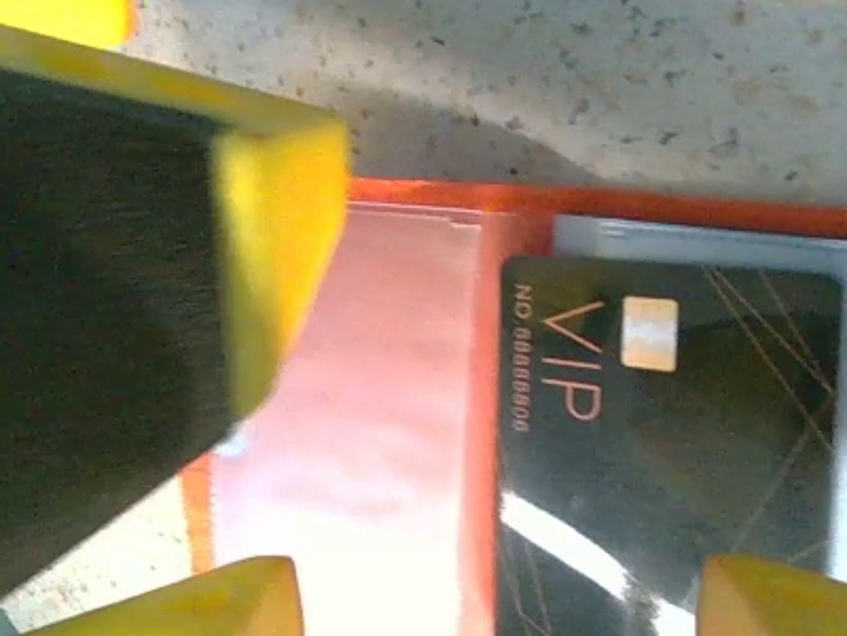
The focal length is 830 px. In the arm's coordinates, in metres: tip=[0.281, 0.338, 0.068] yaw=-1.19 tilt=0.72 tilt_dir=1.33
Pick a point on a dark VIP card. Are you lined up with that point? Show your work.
Dark VIP card: at (663, 497)
Where the gripper would land if lowered straight down: (662, 498)
Error right in the image ≈ 0.000 m
Error up in the image ≈ 0.000 m
Image right, in the arm's axes = (cos(yaw), sin(yaw)) = (cos(-1.19), sin(-1.19)) = (0.372, -0.928)
Image up, in the arm's axes = (-sin(yaw), cos(yaw)) = (0.928, 0.372)
Move = error right × image right + error up × image up = 0.000 × (0.372, -0.928) + 0.000 × (0.928, 0.372) = (0.000, 0.000) m
New position = tip + move = (0.281, 0.338) + (0.000, 0.000) = (0.281, 0.338) m
Distance to move = √(0.000² + 0.000²) = 0.000 m
Lined up (within 0.02 m)? 0.000 < 0.02, so yes
